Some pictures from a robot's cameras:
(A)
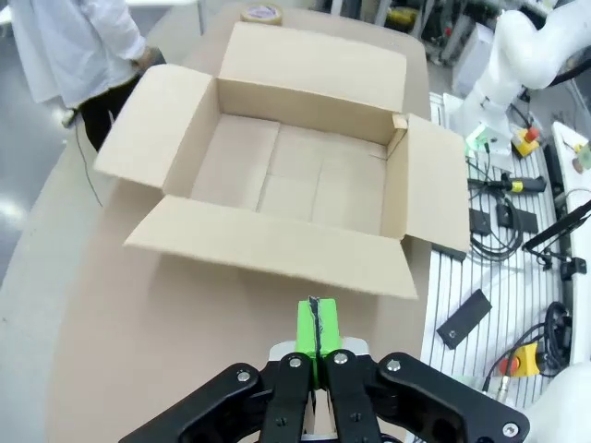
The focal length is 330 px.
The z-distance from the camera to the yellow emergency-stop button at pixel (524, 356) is 589 millimeters.
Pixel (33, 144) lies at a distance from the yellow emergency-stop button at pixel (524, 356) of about 2383 millimeters.
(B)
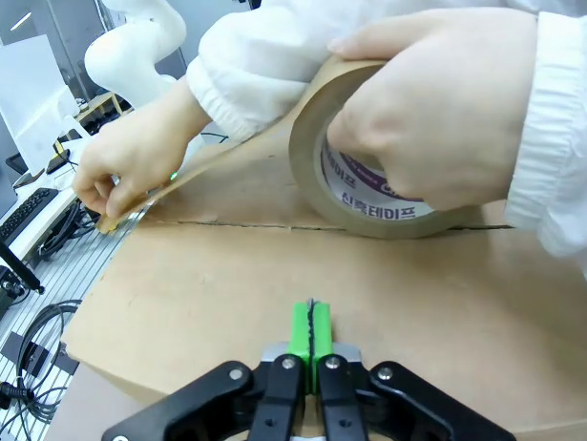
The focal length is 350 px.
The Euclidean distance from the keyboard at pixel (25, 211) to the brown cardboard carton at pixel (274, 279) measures 918 millimeters.
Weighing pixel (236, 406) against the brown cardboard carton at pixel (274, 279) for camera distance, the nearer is pixel (236, 406).
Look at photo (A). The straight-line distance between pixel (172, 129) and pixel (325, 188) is 285 millimeters.
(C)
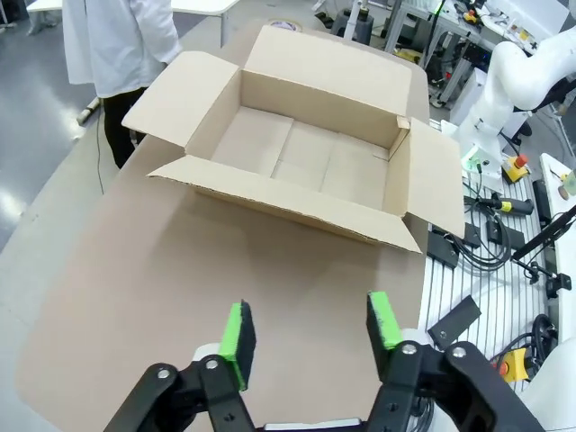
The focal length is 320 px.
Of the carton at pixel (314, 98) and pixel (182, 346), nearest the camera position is pixel (182, 346).
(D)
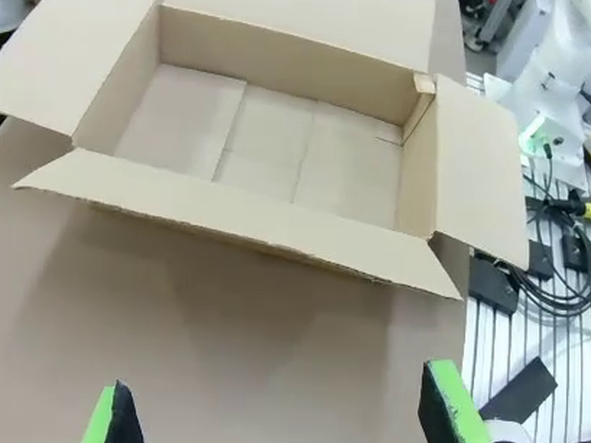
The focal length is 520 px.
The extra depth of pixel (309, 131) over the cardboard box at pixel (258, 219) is 244 millimeters.
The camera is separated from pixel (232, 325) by 508 millimeters.
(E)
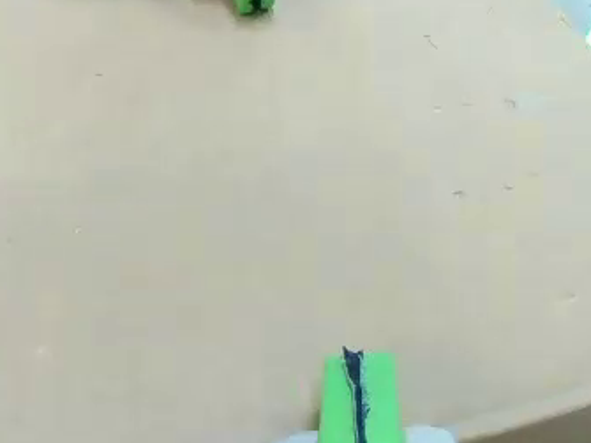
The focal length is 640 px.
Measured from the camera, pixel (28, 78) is 215 millimeters away.
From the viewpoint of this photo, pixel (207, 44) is 248 millimeters away.
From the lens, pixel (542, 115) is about 240 millimeters away.
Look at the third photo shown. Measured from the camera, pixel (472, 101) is 1805 millimeters away.
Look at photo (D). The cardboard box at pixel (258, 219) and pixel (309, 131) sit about 275 millimeters from each other.
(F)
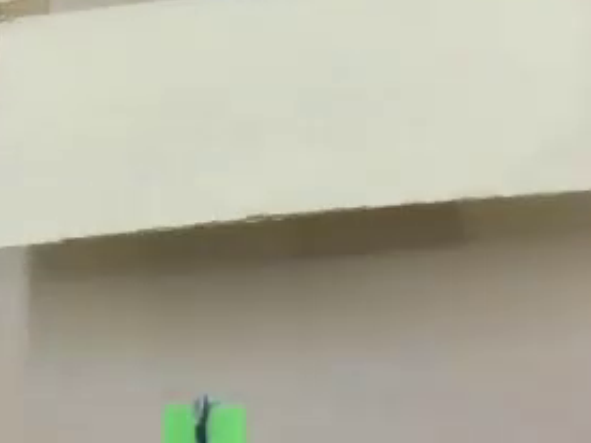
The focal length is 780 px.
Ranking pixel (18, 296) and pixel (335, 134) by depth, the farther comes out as pixel (18, 296).
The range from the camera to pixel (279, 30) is 336 millimeters.
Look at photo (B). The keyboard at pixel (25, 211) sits 743 millimeters from the camera.
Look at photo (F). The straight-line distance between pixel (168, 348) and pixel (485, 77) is 196 millimeters.
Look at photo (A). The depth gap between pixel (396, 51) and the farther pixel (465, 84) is 1036 millimeters.
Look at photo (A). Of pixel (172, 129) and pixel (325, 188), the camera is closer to pixel (172, 129).
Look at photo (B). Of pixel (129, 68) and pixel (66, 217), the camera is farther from pixel (66, 217).
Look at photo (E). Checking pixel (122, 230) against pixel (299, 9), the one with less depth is pixel (122, 230).
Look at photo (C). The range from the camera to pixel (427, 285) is 701 millimeters.
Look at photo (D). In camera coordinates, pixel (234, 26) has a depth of 596 millimeters.
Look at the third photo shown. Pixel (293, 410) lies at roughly 420 millimeters from the camera.
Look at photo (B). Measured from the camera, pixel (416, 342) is 125 millimeters away.
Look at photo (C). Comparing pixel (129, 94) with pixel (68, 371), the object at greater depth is pixel (129, 94).
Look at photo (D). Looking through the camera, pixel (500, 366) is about 702 millimeters away.
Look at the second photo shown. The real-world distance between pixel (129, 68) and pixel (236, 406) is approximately 596 millimeters.
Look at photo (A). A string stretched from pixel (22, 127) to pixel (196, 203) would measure 2011 millimeters.
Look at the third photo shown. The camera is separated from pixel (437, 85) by 2148 millimeters.
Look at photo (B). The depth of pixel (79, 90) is 2409 millimeters.
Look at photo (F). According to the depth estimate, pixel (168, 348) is 375 millimeters from the camera.
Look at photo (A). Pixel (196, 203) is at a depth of 452 millimeters.
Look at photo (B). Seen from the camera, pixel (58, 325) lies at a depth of 518 millimeters.
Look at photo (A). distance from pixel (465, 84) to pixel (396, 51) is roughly 1399 millimeters
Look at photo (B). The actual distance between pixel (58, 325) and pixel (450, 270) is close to 649 millimeters.
